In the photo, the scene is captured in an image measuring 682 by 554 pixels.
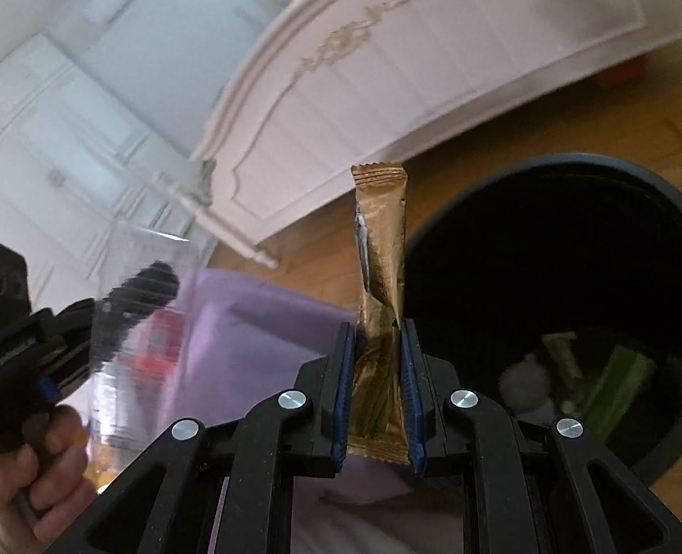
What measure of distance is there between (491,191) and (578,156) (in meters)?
0.09

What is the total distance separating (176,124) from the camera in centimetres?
253.1

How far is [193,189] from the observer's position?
1.33 metres

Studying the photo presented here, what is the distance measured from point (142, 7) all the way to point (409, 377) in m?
3.44

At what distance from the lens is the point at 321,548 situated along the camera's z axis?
8.82 inches

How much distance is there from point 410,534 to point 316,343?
22.2 cm

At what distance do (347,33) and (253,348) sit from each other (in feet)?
2.62

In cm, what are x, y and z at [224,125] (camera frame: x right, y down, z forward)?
(-38.4, -47.7, 98.6)

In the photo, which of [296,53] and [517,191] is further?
[296,53]

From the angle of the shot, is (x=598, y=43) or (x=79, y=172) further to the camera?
(x=79, y=172)

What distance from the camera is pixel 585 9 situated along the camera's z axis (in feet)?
1.56

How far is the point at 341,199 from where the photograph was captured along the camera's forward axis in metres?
1.52

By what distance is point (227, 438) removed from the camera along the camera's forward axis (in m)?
0.08

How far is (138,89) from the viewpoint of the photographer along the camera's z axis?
7.391 ft

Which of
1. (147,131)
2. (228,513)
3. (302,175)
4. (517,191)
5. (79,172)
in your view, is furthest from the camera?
(147,131)

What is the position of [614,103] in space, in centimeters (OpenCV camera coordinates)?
(79.3, -49.8, 66.9)

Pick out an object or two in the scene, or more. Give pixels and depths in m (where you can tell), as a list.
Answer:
- green packet (619,377): 0.289 m
- gold snack wrapper (379,238): 0.127 m
- blurred clear tray (140,327)

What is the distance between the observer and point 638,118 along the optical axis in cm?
59.3
